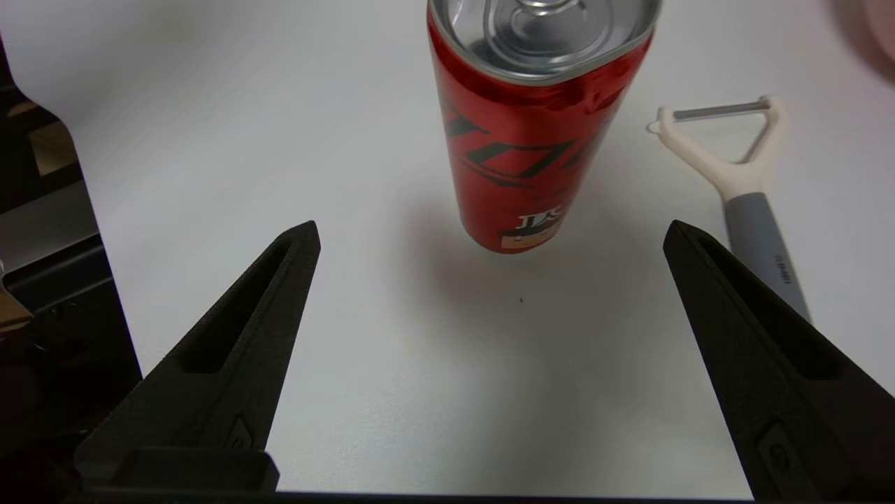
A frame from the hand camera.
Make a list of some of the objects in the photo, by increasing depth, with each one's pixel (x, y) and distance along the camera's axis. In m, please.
- red soda can: [529, 91], 0.104 m
- white and gray peeler: [755, 236], 0.224 m

